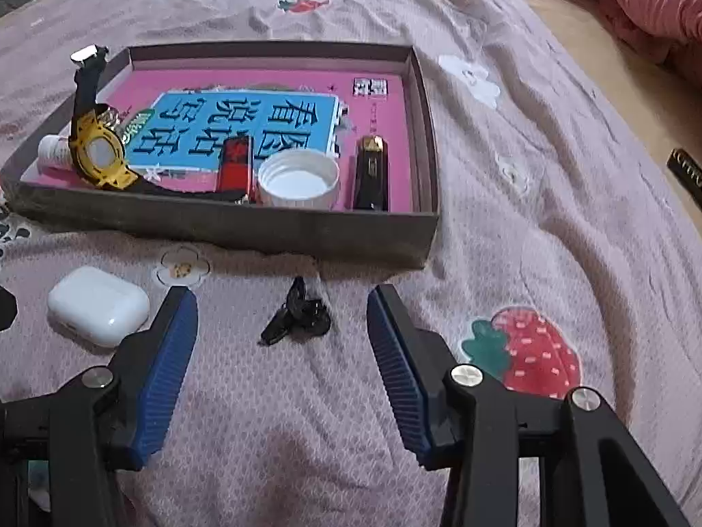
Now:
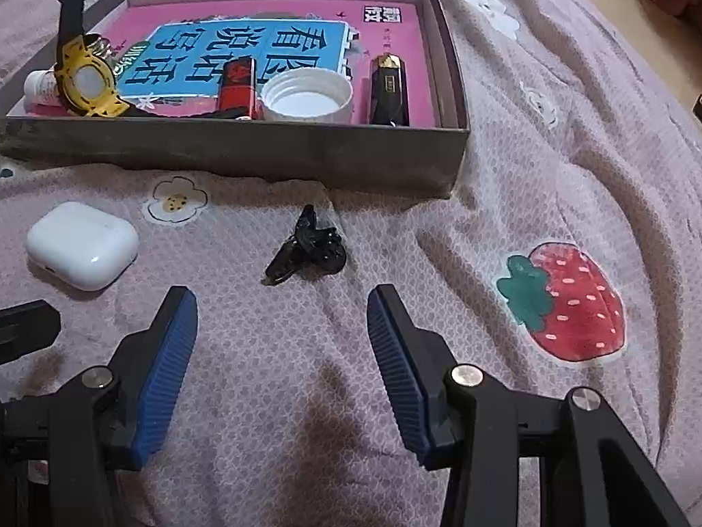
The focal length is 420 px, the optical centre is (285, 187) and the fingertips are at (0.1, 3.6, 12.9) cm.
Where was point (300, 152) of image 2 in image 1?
[292, 230]
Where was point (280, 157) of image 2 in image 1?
[274, 234]
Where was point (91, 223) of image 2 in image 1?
[106, 287]
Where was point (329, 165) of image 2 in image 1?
[317, 242]
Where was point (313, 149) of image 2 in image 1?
[304, 227]
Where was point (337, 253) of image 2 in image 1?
[323, 320]
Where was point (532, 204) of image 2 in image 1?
[497, 273]
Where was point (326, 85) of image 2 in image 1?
[316, 164]
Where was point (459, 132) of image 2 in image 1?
[431, 216]
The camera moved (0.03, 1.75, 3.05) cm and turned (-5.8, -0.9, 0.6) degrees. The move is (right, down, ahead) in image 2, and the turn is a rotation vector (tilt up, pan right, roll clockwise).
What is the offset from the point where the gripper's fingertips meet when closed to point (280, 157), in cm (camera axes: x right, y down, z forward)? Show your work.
Same point in image 1: (274, 234)
Lens distortion: small
With the camera's turn undone = (274, 234) rotated by (5.8, 0.9, -0.6) degrees = (281, 191)
Parallax in y = 191 - 157 = 34 px
Pixels from centre = 191 - 187 = 4 px
Depth = (focal length × move down - pixels from centre × move ahead) / parallax = (420 × 1.75 - 4 × 3.05) / 34 = (735 - 12.2) / 34 = 722.8 / 34 = 21.3 cm
Right of the camera = (x - centre x) × depth / focal length = (280 - 285) × 21.3 / 420 = -0.3 cm
Down from the camera = (y - centre y) × depth / focal length = (157 - 187) × 21.3 / 420 = -1.5 cm
From the fingertips = (right, down, depth) - fingertips = (-0.3, -1.5, 21.3) - (0.1, 3.6, 12.9) = (-0.4, -5.1, 8.4) cm
Would the fingertips close on that exact spot? no
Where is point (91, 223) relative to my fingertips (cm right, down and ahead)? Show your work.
Same point in image 1: (106, 287)
Lens distortion: large, but it mostly cancels out here
With the camera's turn undone = (106, 287) rotated by (5.8, 0.9, -0.6) degrees = (118, 244)
Parallax in x = 118 - 91 = 27 px
Pixels from centre = 118 - 285 = -167 px
Depth = (focal length × move right - pixels from centre × move ahead) / parallax = (420 × 0.03 - (-167) × 3.05) / 27 = (12.6 - (-509.35)) / 27 = 521.95 / 27 = 19.3 cm
Right of the camera ≈ -9.7 cm
Down from the camera ≈ 1.8 cm
From the fingertips = (right, down, depth) - fingertips = (-9.7, 1.8, 19.3) - (0.1, 3.6, 12.9) = (-9.8, -1.8, 6.4) cm
Would the fingertips close on that exact spot? no
